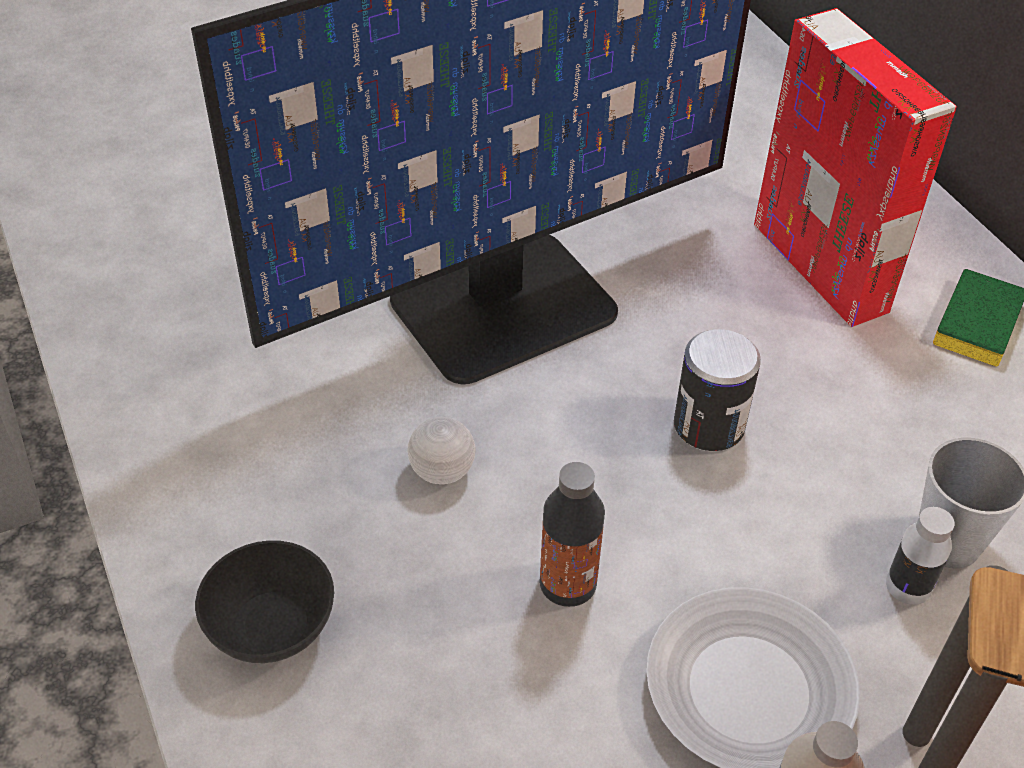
Taking depth into account, what's the distance between the bowl at (265, 601) and the ball at (441, 450)? Use m.

Between the bowl at (265, 601) and the ball at (441, 450), the distance is 0.22 m.

What distance is the monitor at (454, 155) from the camera at? Use m.

The distance between the lens and the monitor at (454, 155) is 1.24 m.

Give me the depth of the bowl at (265, 601). Use m.

In camera coordinates, the bowl at (265, 601) has a depth of 1.17 m.

I'd like to know the distance between the point at (71, 4) and the monitor at (454, 155). Use m.

distance from the point at (71, 4) to the monitor at (454, 155) is roughly 0.91 m

